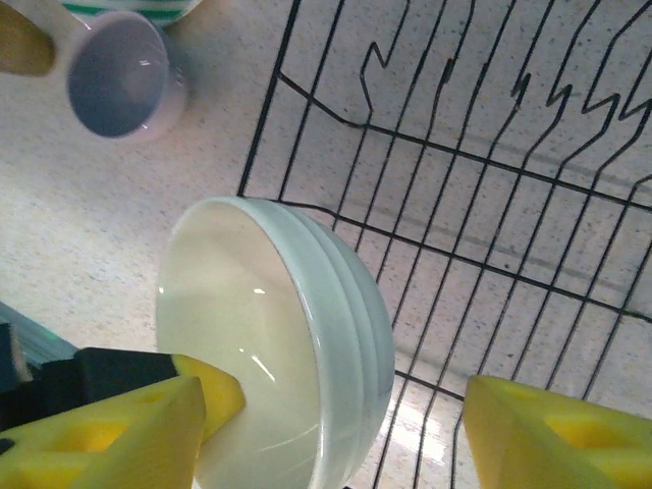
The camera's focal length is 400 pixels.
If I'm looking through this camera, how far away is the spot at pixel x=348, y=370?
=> 0.115 metres
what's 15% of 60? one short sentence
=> 15% of 60 is 9.
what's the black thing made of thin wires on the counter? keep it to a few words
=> a wire dish rack
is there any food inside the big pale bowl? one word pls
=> No
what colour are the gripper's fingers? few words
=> bright yellow
